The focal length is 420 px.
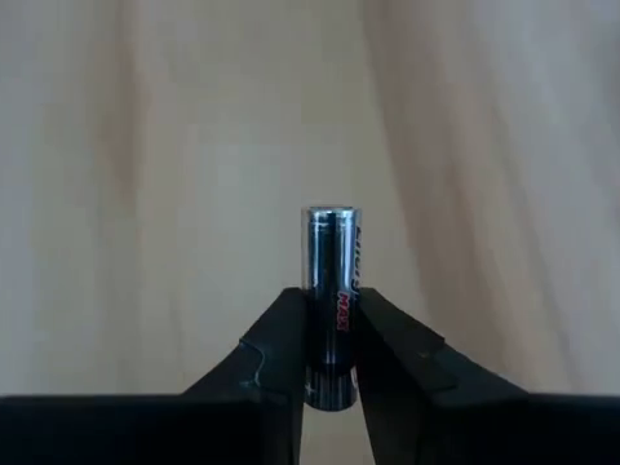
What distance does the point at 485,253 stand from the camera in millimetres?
170

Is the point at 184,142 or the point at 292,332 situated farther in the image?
the point at 184,142

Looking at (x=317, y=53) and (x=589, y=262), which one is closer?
(x=589, y=262)

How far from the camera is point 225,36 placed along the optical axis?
0.631 ft

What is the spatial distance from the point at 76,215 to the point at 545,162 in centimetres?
19.7

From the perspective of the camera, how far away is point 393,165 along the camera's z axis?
17.9cm

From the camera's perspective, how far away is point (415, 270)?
16.7cm

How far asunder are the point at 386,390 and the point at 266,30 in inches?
6.85

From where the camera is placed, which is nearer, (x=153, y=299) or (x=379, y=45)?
(x=153, y=299)

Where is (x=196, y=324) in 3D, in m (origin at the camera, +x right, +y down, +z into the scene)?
(-0.043, 0.035, 0.157)

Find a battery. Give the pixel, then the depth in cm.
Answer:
[331,291], 9.9 cm

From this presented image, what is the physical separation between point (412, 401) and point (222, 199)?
0.410 feet

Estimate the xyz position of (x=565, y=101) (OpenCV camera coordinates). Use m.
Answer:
(0.112, -0.058, 0.191)

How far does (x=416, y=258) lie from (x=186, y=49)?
0.138m

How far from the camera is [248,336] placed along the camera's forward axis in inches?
3.02

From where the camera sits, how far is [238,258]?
6.49 inches

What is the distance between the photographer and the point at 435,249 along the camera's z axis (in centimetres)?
17.0

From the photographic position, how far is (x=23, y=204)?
0.546ft
